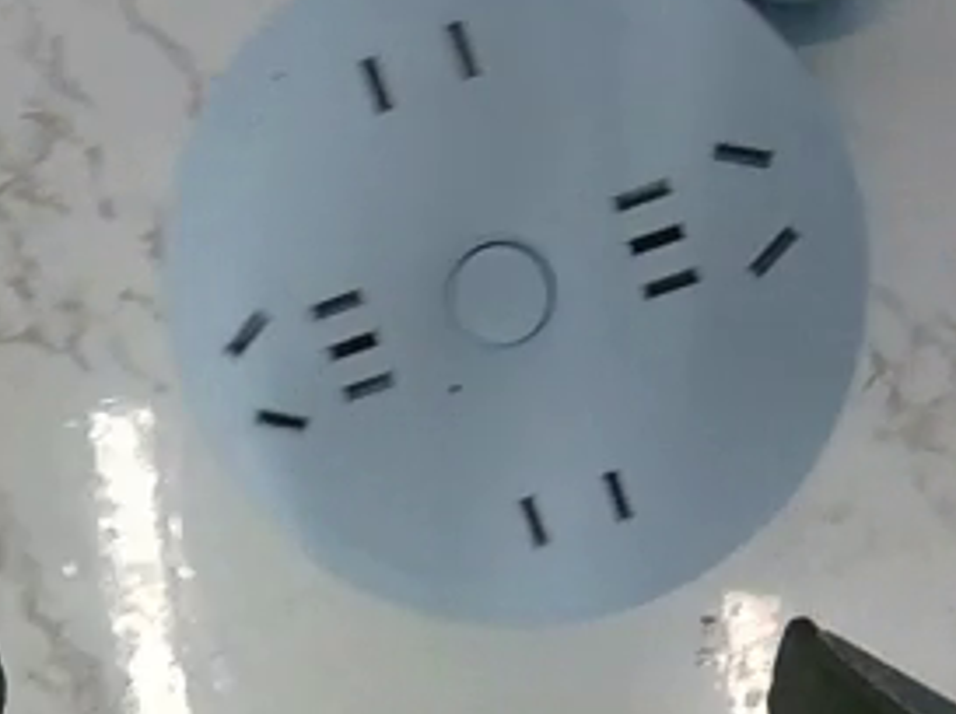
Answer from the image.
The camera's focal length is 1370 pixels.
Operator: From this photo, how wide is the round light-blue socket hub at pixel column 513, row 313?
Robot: About 9.9cm.
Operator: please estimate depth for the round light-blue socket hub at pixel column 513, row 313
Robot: About 19.3cm.
